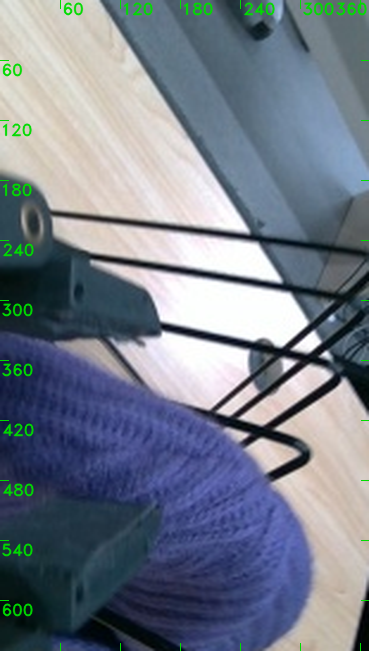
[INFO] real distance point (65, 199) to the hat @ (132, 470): 9.7 inches.
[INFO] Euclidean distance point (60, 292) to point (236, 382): 13.7 inches.
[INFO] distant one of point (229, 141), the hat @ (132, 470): Point (229, 141).
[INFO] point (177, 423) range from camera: 5.0 inches.
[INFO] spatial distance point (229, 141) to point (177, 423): 58.7 inches.
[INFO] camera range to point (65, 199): 12.7 inches.
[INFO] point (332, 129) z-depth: 78.6 inches.
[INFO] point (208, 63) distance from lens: 59.3 inches.
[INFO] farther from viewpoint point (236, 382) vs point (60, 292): Point (236, 382).
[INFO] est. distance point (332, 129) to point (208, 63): 26.8 inches.
